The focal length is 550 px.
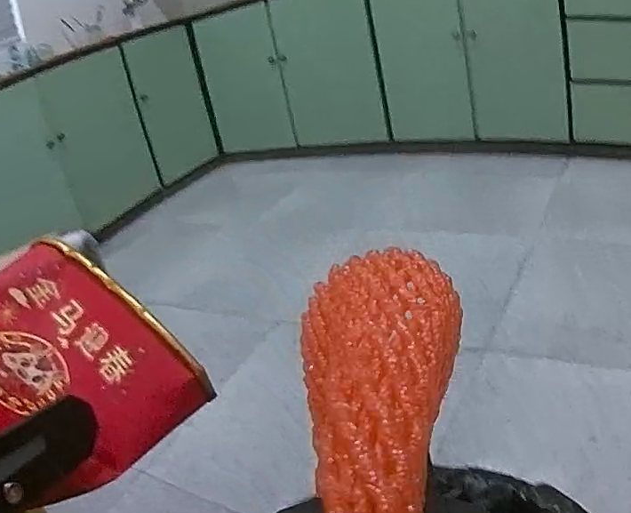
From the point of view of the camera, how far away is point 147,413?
0.148 metres

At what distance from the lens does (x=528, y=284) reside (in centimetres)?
117.3

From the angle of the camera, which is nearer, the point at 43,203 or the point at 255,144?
the point at 43,203

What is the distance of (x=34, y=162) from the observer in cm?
184.2

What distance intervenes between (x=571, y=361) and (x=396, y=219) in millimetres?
816

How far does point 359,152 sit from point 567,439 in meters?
1.755

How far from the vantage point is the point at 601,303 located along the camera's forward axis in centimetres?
104.6

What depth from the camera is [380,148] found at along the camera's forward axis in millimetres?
2284

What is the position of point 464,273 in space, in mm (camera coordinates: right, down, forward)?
(357, 38, 1282)

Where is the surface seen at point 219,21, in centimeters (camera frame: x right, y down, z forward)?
(-46.1, -109.3, 235.2)

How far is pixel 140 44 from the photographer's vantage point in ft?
7.322

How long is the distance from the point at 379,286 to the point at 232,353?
1.102 metres

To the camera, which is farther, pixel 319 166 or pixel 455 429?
pixel 319 166

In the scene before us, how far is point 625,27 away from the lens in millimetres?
1513

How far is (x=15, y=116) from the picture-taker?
1.753 m

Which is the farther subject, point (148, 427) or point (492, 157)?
point (492, 157)

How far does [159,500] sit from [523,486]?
2.244 feet

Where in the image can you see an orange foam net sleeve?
(378, 418)
